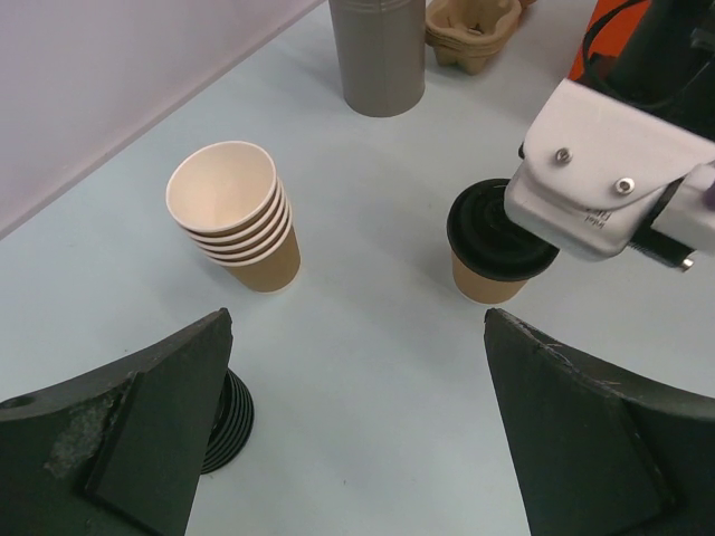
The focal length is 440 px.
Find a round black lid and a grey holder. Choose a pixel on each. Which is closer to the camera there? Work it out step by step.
Round black lid: at (493, 246), depth ≈ 32.2 cm
Grey holder: at (378, 32), depth ≈ 44.3 cm
Depths: 32.2 < 44.3
Answer: round black lid
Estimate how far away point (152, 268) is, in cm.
46.9
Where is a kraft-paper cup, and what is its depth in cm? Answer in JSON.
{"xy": [221, 189], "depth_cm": 38.1}
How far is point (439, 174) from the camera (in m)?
0.486
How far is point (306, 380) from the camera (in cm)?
39.5
